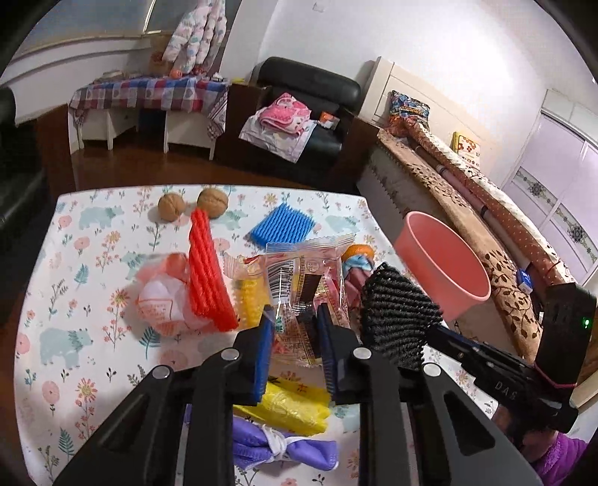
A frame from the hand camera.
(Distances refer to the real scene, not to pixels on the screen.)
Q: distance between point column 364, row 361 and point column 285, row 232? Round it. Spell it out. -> twenty-three centimetres
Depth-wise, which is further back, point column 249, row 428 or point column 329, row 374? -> point column 249, row 428
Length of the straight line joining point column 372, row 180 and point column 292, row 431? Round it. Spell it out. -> one hundred thirty-five centimetres
